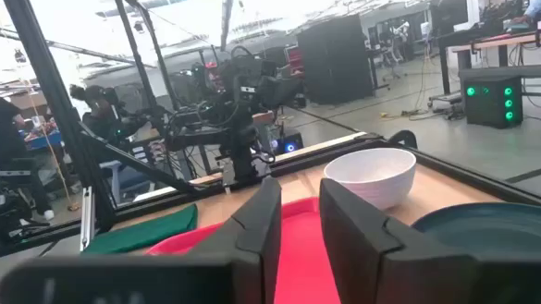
[INFO] estimated depth of the spot at pixel <157, 235> (m): 0.609
[INFO] estimated depth of the spot at pixel <312, 212> (m): 0.546
[INFO] estimated depth of the spot at pixel <462, 6> (m): 3.286
[INFO] estimated depth of the spot at pixel <352, 60> (m): 4.625
[INFO] estimated depth of the spot at pixel <411, 199> (m): 0.507
[INFO] estimated depth of the spot at pixel <454, 82> (m): 3.848
[INFO] point-to-point distance the spot at pixel <312, 212>–the spot at pixel <454, 82> (m): 4.172
[INFO] the spot at pixel <380, 220> distance from the spot at pixel <352, 60> (m): 4.937
